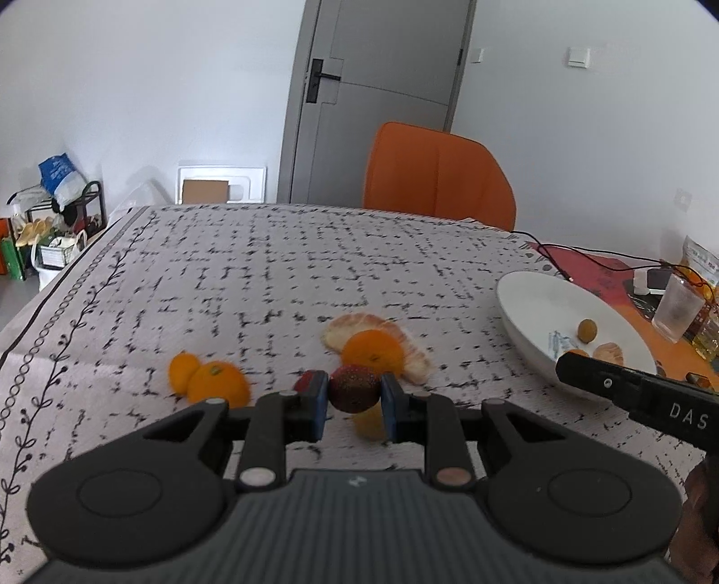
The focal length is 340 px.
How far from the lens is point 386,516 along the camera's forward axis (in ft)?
0.161

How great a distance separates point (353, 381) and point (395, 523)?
91 millimetres

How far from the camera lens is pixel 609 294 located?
1.613 ft

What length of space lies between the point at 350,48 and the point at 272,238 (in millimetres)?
1453

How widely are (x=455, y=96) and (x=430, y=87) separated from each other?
153mm

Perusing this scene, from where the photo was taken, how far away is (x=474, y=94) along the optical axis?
54.70 inches

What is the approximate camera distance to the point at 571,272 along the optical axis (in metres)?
0.533

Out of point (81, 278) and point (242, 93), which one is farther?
point (242, 93)

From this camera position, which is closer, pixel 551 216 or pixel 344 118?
pixel 551 216

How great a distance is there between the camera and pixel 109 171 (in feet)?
4.286

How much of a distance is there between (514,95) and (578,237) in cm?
70.3

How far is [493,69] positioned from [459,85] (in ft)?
0.947

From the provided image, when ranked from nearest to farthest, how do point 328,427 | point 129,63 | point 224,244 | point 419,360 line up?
point 328,427, point 419,360, point 224,244, point 129,63

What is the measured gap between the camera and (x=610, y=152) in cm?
74.3

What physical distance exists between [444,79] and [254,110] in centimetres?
100.4

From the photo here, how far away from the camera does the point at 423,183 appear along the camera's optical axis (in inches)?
32.03

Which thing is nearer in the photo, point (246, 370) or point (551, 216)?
point (246, 370)

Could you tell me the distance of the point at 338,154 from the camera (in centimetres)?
159.9

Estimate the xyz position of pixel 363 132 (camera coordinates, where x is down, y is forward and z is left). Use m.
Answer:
(-0.860, 1.560, -0.030)

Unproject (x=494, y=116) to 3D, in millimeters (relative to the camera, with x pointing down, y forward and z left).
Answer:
(-846, 1272, -630)

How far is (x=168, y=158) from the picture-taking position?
4.544 ft

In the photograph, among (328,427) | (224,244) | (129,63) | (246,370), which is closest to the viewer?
(328,427)

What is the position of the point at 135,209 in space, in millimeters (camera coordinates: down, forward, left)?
(-144, 429, 350)
